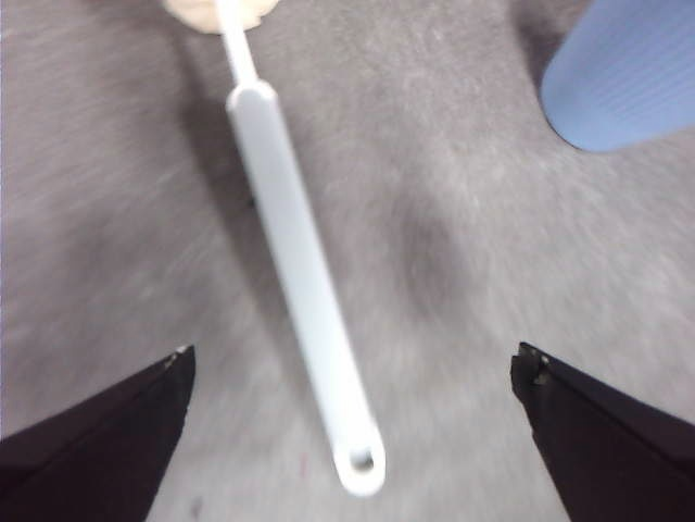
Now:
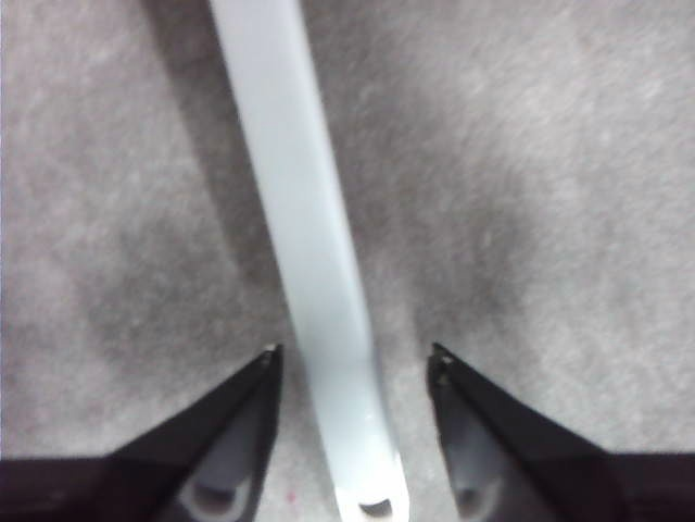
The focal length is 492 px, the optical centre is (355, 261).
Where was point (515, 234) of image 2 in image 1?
[432, 266]
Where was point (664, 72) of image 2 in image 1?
[507, 162]
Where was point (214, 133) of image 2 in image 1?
[236, 218]
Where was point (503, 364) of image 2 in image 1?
[436, 351]
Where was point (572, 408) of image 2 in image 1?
[485, 376]
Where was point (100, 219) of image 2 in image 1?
[164, 278]
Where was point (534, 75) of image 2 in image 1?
[430, 170]
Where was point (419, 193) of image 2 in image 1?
[369, 245]
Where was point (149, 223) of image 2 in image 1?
[197, 279]
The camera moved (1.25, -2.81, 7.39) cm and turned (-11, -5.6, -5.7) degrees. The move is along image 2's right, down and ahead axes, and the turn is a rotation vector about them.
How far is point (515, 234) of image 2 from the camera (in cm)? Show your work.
Same point in image 1: (432, 266)
Lens distortion: small
With the camera's turn undone = (432, 266) rotated by (11, 5.6, 5.7) degrees = (488, 180)
Shift in y = 180 − 234 = -54 px
Pixels from centre = 180 − 261 = -81 px
Depth = (focal length × move down − pixels from centre × move ahead) ÷ shift = (492 × (-2.81) − (-81) × 7.39) ÷ (-54) = (-1382.52 − (-598.59)) ÷ (-54) = -783.93 ÷ (-54) = 14.5 cm
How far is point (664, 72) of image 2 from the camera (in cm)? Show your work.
Same point in image 1: (507, 162)
Lens distortion: small
With the camera's turn undone = (507, 162) rotated by (11, 5.6, 5.7) degrees = (587, 73)
Shift in x = 587 − 664 = -77 px
Pixels from centre = 587 − 355 = 232 px
Depth = (focal length × move right − pixels from centre × move ahead) ÷ shift = (492 × 1.25 − 232 × 7.39) ÷ (-77) = (615 − 1714.48) ÷ (-77) = -1099.48 ÷ (-77) = 14.3 cm
